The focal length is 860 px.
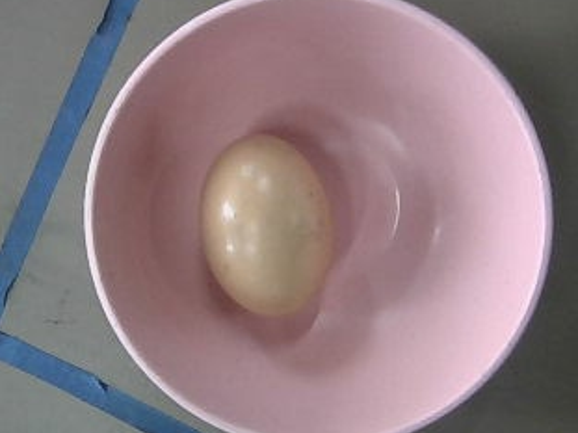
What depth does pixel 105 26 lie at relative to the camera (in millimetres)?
303

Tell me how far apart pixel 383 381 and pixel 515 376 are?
0.058 metres

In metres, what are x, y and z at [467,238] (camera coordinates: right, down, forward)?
(0.056, 0.007, 0.276)

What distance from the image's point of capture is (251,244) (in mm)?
271

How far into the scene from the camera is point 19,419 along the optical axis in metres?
0.320

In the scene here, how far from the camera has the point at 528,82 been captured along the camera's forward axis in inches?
11.53

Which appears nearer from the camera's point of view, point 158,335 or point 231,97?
point 158,335

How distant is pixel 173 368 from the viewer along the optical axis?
0.261 metres

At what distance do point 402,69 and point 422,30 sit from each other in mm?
23

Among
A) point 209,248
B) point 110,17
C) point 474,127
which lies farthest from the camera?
point 110,17

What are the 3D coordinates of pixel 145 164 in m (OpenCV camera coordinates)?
(-0.046, -0.017, 0.277)

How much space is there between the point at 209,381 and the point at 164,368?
16mm

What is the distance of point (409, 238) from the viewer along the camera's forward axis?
0.965ft

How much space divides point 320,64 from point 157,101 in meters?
0.054

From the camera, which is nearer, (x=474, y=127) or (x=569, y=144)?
(x=474, y=127)

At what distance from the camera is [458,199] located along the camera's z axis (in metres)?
0.279

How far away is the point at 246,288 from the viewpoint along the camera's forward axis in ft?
0.903

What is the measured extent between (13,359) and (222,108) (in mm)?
124

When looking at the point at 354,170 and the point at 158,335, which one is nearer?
the point at 158,335

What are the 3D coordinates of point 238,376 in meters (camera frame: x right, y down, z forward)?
(-0.016, 0.051, 0.275)

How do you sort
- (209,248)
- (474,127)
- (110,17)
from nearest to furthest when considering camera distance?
(474,127), (209,248), (110,17)

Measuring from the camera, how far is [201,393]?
0.261m
